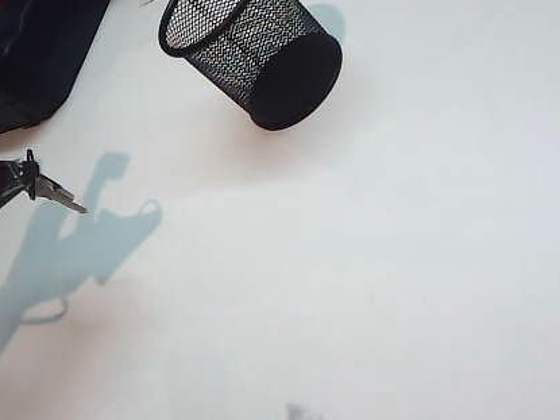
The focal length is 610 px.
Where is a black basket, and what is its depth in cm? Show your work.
Position in the image: (234, 19)
Opposite edges: (208, 76), (300, 2)
Span in the image = √((300 - 208)² + (76 - 2)²) = 118 px
Physical span ≈ 7.8 cm
Distance from the camera = focal length × physical span / span in the image = 610 × 7.8 / 118 = 40.3 cm
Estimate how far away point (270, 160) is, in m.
0.439
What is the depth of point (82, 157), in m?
0.653
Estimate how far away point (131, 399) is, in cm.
42.4
